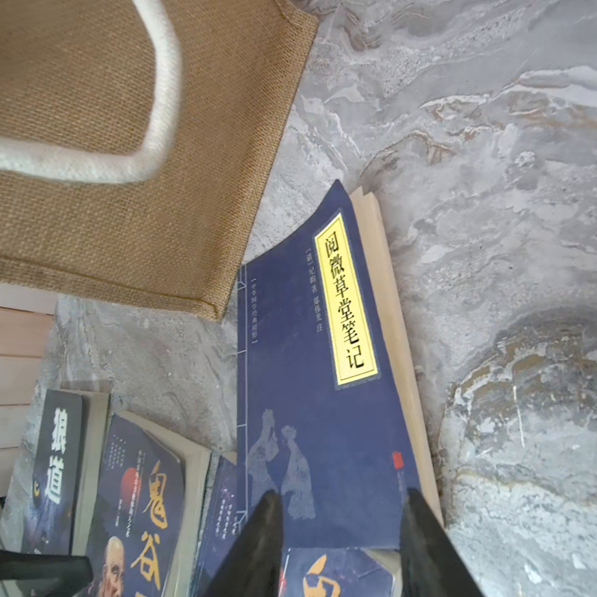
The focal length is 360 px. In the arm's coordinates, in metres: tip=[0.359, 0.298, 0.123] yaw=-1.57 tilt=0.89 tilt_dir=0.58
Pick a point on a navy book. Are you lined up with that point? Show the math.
Navy book: pixel (323, 440)
Spot straight below the gripper: (466, 460)
Gap right in the image: about -0.074 m
Gap up in the image: about 0.006 m
Image right, in the arm's axes = (cos(yaw), sin(yaw)) = (cos(-1.57), sin(-1.57)) = (0.001, -1.000)
Image up, in the arm's axes = (-sin(yaw), cos(yaw)) = (1.000, 0.001)
Move = gap right * image right + gap up * image up = -0.074 * (0.001, -1.000) + 0.006 * (1.000, 0.001) = (0.006, 0.074) m
New position = tip + move = (0.359, 0.298) + (0.006, 0.074) = (0.365, 0.372) m
Distance to move = sqrt(0.006^2 + 0.074^2) = 0.074 m
Lined up (within 0.02 m)? 0.074 >= 0.02, so no
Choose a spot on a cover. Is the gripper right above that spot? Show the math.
Cover: pixel (139, 503)
Spot straight below the gripper: (466, 460)
Gap right in the image: about -0.276 m
Gap up in the image: about -0.053 m
Image right, in the arm's axes = (cos(yaw), sin(yaw)) = (cos(-1.57), sin(-1.57)) = (0.001, -1.000)
Image up, in the arm's axes = (-sin(yaw), cos(yaw)) = (1.000, 0.001)
Move = gap right * image right + gap up * image up = -0.276 * (0.001, -1.000) + (-0.053) * (1.000, 0.001) = (-0.053, 0.276) m
New position = tip + move = (0.359, 0.298) + (-0.053, 0.276) = (0.306, 0.574) m
Distance to move = sqrt((-0.053)^2 + 0.276^2) = 0.281 m
Lined up (within 0.02 m)? 0.281 >= 0.02, so no
